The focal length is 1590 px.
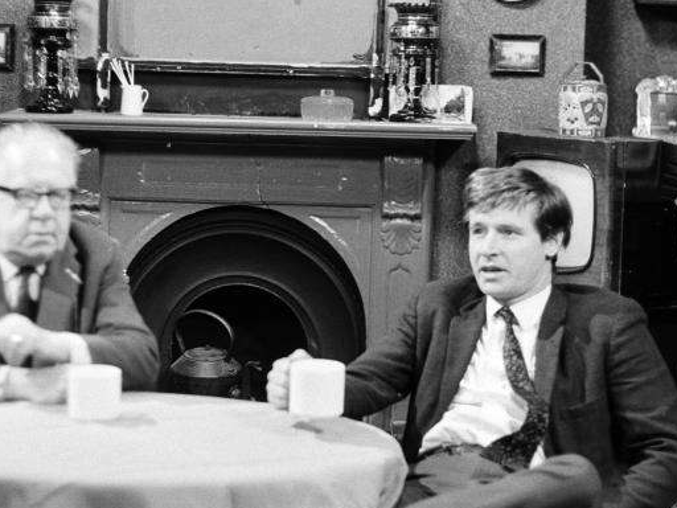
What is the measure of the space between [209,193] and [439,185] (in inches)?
31.1

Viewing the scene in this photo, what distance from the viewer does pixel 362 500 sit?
2.65 meters

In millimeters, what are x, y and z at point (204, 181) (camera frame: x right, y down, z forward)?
(-456, -244, 5416)

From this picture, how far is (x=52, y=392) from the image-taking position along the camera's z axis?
9.36ft

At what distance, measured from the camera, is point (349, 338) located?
569cm

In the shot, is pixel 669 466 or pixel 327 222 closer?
pixel 669 466

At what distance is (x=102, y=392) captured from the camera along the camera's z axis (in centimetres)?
276

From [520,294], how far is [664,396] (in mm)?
356

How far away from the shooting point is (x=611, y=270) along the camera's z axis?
504cm

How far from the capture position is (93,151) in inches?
211

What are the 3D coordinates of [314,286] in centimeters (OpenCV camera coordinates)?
(-9, 12, 567)

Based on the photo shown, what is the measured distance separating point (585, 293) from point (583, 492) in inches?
21.2

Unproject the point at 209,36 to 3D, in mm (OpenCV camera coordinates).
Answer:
(-445, -749, 5521)

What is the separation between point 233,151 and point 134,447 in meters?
2.83

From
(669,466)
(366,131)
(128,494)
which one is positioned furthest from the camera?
(366,131)

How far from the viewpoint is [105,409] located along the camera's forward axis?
277cm

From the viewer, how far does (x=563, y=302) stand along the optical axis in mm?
3280

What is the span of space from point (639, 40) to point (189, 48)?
1.70 m

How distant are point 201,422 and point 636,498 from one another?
2.91 feet

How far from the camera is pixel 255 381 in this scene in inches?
234

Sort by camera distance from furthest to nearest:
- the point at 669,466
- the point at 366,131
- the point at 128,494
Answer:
1. the point at 366,131
2. the point at 669,466
3. the point at 128,494

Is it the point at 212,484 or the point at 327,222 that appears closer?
the point at 212,484
